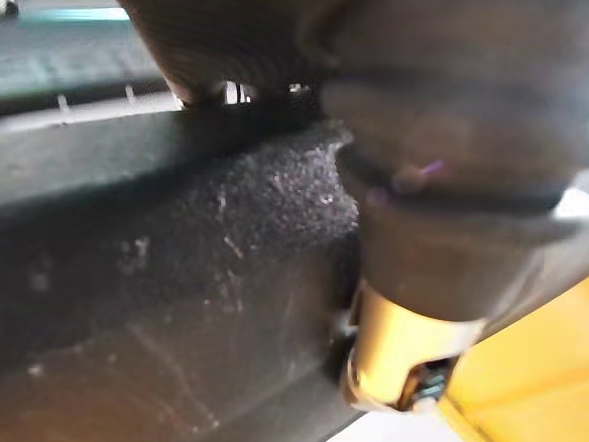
How much larger is the depth of the point at column 463, row 339 than that of the point at column 417, row 45 in cm?
Answer: Along the viewing axis, the point at column 463, row 339 lies beyond the point at column 417, row 45 by 2.1 centimetres.
Work out which of the point at column 241, row 273 and the point at column 257, row 115 is closer to the camera.
Answer: Between the point at column 241, row 273 and the point at column 257, row 115, the one that comes first in depth is the point at column 241, row 273.
is the point at column 565, row 277 more distant from the lens than the point at column 297, row 396
(Y/N)
Answer: Y
